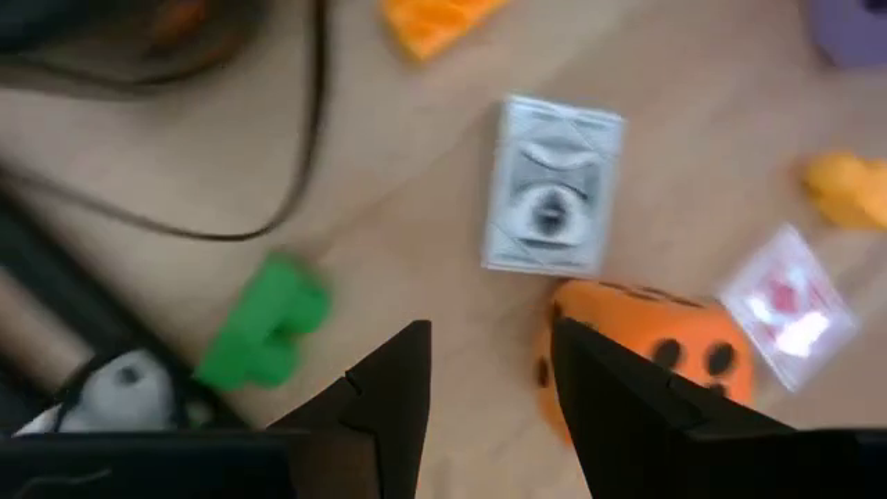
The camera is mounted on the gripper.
If this photo were cut into a left photo and a right photo, which one, right or left, would the red-marked card located at (x=783, y=294) mostly be missing from? Left
Sideways bump of the red-marked card located at (x=783, y=294) with the gripper: leading edge is left or right, camera view? Right
From the camera's view, which way would the grey-backed card located at (x=553, y=207) have to be slid to move it away from the gripper, right or left? Right
If this photo were rotated 180 degrees, which would then sit nearer the top edge, the orange die located at (x=664, y=348) or the grey-backed card located at (x=553, y=207)? The orange die
If a cord tied at the lens exactly reached the red-marked card located at (x=783, y=294), would it be too short for the orange die located at (x=664, y=348)? No
